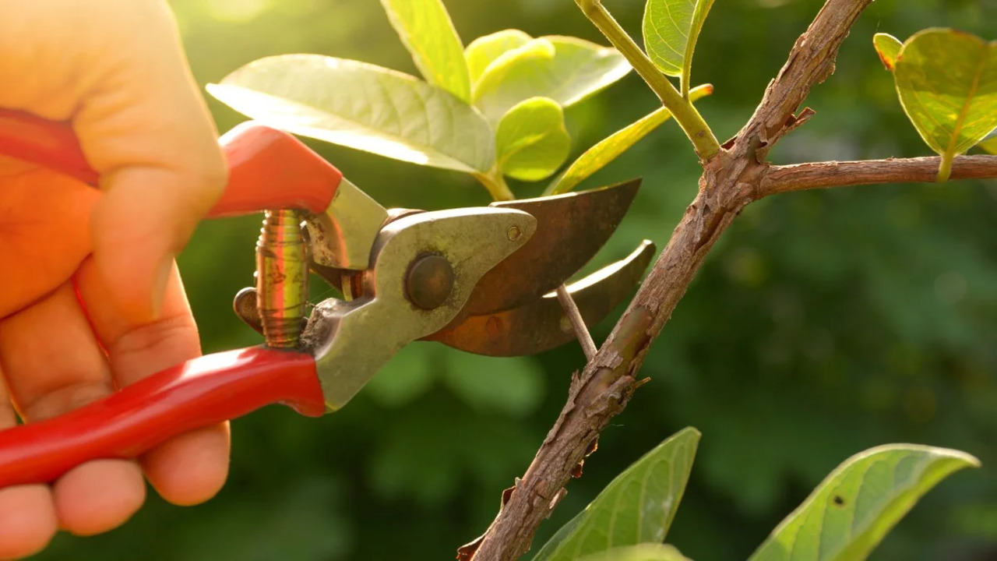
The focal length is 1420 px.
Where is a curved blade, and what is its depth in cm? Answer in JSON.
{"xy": [548, 312], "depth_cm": 33.5}
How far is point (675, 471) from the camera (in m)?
0.271
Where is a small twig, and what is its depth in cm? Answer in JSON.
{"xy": [563, 294], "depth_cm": 32.6}
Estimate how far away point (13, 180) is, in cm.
32.0
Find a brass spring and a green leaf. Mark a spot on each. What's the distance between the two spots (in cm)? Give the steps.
Brass spring: at (281, 279), depth ≈ 30.2 cm
Green leaf: at (361, 109), depth ≈ 31.1 cm
Difference across the image ≈ 4.1 cm
Depth difference = 31.1 - 30.2 = 0.9 cm
Straight-line distance = √(difference across the image² + depth difference²) = √(4.1² + 0.9²) = 4.2 cm
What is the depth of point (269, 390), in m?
0.302
